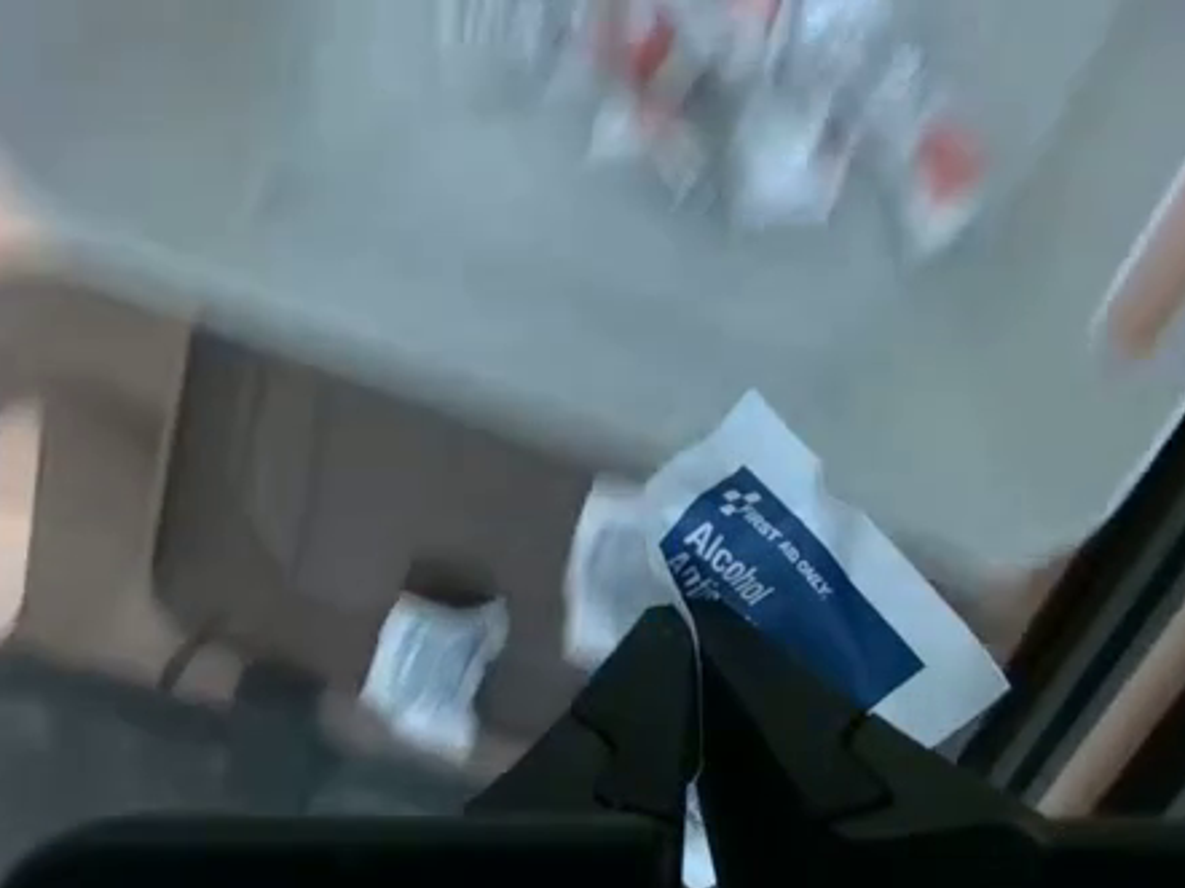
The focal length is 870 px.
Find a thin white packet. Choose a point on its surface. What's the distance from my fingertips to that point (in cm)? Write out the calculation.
Where the fingertips would meet: pixel (682, 636), depth ≈ 10.9 cm
Thin white packet: pixel (441, 642), depth ≈ 24.5 cm
Forward = object depth - fingertip depth = 24.5 - 10.9 = 13.6 cm
Right of the fingertips ≈ -5.5 cm
Down from the fingertips ≈ 2.5 cm
Total distance = sqrt(forward^2 + right^2 + down^2) = sqrt(13.6^2 + (-5.5)^2 + 2.5^2) = 14.9 cm
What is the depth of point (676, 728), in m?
0.071
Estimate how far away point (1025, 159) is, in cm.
19.9
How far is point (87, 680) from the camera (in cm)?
26.4
